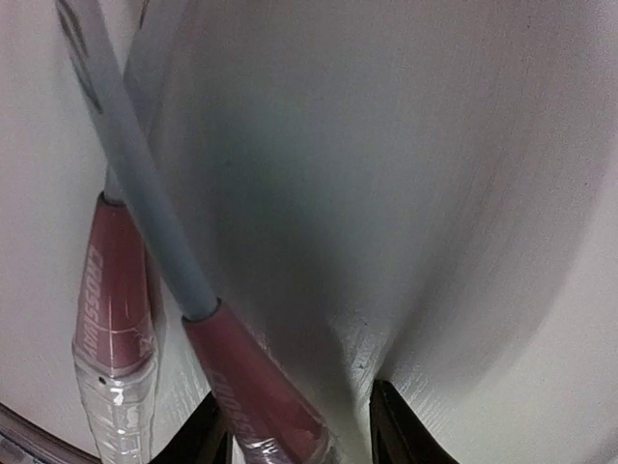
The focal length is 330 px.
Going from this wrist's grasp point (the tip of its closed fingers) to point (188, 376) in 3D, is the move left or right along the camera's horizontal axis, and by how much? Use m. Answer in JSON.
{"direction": "left", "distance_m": 0.037}

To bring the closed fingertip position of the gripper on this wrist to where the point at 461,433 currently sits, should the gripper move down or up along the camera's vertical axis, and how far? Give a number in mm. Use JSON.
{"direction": "down", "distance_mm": 27}

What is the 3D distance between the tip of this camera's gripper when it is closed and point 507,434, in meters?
0.09

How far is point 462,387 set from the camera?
89 mm

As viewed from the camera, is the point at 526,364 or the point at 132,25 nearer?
the point at 132,25

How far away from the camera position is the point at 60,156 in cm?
6.5

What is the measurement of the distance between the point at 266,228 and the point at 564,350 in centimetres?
9.9

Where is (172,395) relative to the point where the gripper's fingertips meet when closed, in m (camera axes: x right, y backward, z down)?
(-0.048, -0.014, 0.009)

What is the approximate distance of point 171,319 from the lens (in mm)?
86

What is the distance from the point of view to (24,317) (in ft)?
0.34

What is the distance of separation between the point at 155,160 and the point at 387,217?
49 mm

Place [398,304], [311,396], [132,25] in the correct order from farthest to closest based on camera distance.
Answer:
[311,396], [398,304], [132,25]

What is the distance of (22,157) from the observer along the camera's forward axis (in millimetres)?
66

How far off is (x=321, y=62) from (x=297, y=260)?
0.04 metres

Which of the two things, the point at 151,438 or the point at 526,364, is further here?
the point at 151,438

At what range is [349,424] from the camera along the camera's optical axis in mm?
104

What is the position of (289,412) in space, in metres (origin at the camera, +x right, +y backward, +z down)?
(-0.003, -0.063, 0.038)

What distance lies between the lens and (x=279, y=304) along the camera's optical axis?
7.8cm

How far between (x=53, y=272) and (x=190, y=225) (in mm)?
58

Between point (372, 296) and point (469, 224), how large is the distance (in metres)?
0.03

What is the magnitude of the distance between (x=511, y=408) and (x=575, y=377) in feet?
0.09

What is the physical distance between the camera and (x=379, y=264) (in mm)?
70

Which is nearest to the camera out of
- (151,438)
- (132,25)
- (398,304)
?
(132,25)

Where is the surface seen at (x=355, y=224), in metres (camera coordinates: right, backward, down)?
(0.011, -0.066, -0.002)

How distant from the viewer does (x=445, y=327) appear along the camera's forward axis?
77 millimetres

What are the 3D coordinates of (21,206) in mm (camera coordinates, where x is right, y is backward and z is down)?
(-83, -74, -8)
